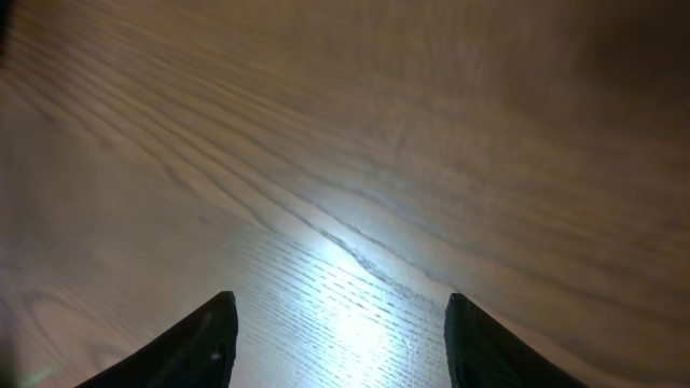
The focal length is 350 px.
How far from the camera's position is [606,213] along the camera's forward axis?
17.9 centimetres

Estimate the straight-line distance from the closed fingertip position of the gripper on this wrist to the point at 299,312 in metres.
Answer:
0.176

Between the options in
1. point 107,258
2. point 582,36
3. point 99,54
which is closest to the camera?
point 582,36

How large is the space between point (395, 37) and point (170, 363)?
0.198m

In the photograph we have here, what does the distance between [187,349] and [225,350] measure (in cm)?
2.5

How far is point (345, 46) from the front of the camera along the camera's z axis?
0.217 m

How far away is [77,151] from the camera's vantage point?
329 mm

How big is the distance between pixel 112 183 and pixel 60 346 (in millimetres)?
221

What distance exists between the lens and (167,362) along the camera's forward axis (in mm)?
62

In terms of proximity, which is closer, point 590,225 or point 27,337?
point 590,225

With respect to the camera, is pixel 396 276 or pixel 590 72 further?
pixel 396 276

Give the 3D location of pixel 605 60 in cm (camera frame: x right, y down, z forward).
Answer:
(12.9, -6.5, 17.0)

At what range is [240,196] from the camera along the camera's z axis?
0.264 meters

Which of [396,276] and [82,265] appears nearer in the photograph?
[396,276]

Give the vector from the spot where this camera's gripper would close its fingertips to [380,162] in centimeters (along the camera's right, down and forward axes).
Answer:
(2.4, -5.4, 12.5)

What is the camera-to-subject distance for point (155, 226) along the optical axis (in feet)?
0.995

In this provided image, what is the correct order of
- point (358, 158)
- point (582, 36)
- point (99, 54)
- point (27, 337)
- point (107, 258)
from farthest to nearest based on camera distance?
point (27, 337) → point (107, 258) → point (99, 54) → point (358, 158) → point (582, 36)

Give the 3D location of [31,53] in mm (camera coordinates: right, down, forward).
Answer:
(-297, -133, 332)

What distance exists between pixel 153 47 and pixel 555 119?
0.944 ft

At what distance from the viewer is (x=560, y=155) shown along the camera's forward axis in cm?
18.3

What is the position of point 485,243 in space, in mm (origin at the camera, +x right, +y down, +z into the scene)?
(84, 29, 203)

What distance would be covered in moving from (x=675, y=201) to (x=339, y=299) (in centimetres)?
19.4

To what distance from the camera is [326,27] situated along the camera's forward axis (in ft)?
0.722

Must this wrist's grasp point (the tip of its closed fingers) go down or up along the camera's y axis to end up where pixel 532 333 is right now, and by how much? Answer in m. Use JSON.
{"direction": "down", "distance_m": 0.047}

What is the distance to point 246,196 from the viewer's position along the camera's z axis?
26.2 centimetres

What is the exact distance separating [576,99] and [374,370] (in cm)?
20.7

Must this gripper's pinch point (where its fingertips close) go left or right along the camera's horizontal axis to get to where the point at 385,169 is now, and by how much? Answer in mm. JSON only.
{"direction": "right", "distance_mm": 27}
